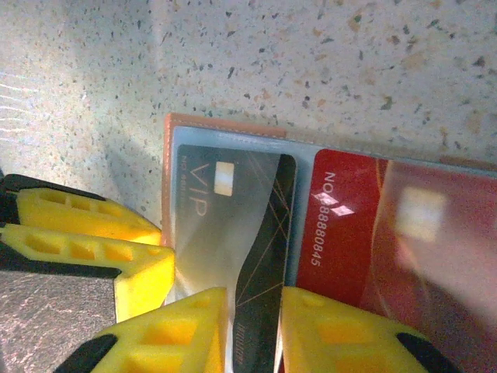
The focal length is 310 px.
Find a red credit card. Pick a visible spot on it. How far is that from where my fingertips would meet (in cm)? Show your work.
Where the fingertips would meet: pixel (254, 302), depth ≈ 9.3 cm
Red credit card: pixel (347, 180), depth ≈ 7.8 cm
Ahead = object depth - fingertip depth = 7.8 - 9.3 = -1.5 cm
Right of the fingertips ≈ 2.4 cm
Down from the fingertips ≈ -3.7 cm
Distance = √(ahead² + right² + down²) = √((-1.5)² + 2.4² + (-3.7)²) = 4.7 cm
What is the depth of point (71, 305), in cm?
8.9
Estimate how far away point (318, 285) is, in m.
0.085
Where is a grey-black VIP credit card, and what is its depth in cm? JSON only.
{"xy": [234, 194], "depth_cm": 10.2}
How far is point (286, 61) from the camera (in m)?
0.098
